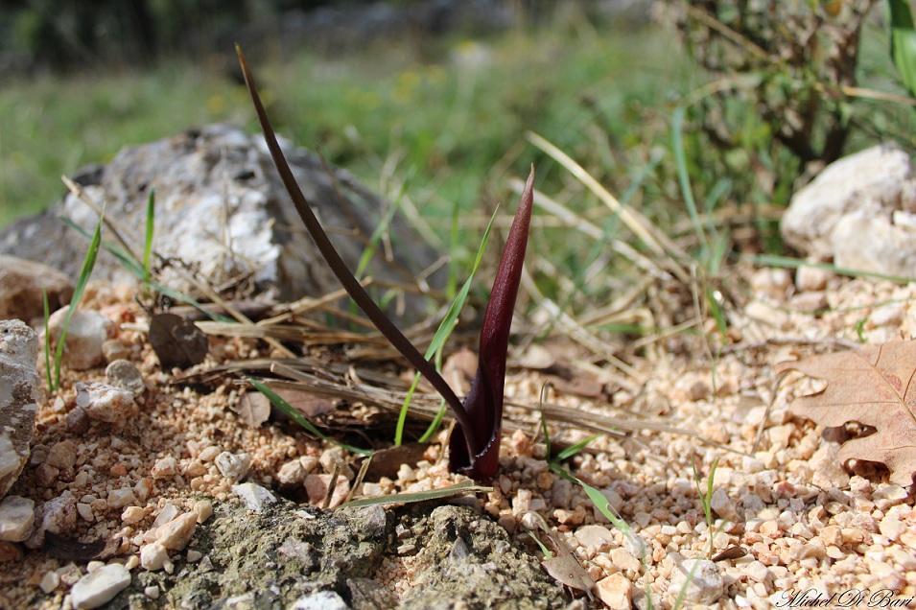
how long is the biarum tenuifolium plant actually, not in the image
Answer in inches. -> about 6.1 in
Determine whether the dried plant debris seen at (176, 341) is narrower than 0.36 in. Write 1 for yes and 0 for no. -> 0
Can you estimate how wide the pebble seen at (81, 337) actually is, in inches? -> about 0.9 in
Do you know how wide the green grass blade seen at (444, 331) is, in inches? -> about 0.2 in
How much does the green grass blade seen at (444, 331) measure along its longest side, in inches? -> about 3.3 in
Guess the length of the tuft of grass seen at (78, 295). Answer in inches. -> about 2.5 in
